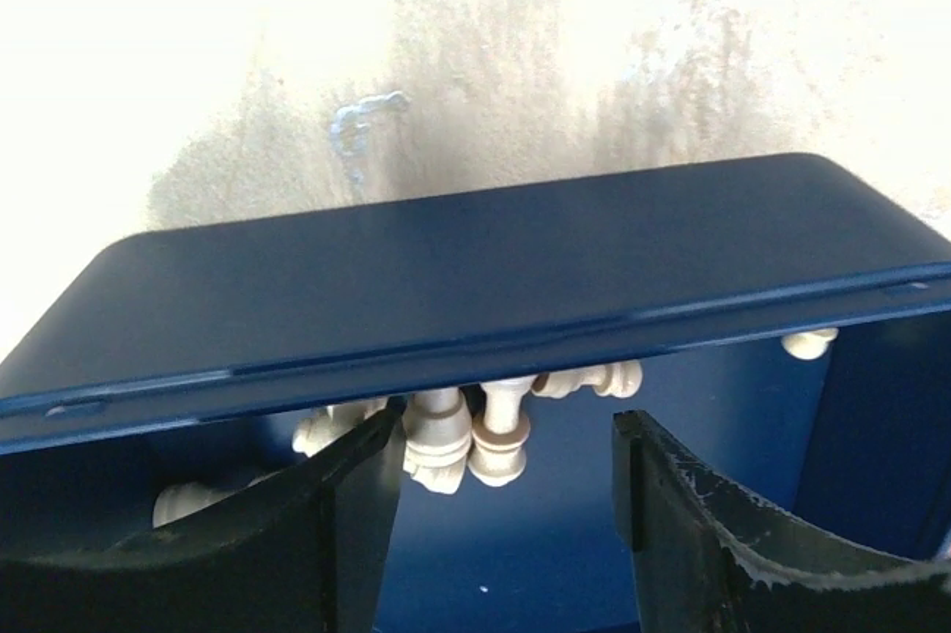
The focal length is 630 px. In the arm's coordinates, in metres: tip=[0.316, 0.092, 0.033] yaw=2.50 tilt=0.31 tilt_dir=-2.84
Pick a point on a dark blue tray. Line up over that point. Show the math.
Dark blue tray: at (226, 326)
Spot straight below the gripper: (512, 410)
Gap right in the image: about -0.048 m
Gap up in the image: about 0.047 m
Image right, in the arm's axes = (cos(yaw), sin(yaw)) = (cos(2.50), sin(2.50)) = (-0.801, 0.598)
Image up, in the arm's axes = (-sin(yaw), cos(yaw)) = (-0.598, -0.801)
Move = gap right * image right + gap up * image up = -0.048 * (-0.801, 0.598) + 0.047 * (-0.598, -0.801) = (0.010, -0.066) m
New position = tip + move = (0.316, 0.092) + (0.010, -0.066) = (0.326, 0.026) m
Length of the move = sqrt(0.010^2 + (-0.066)^2) = 0.067 m
Lined up before moving (within 0.02 m)? 0.067 >= 0.02, so no
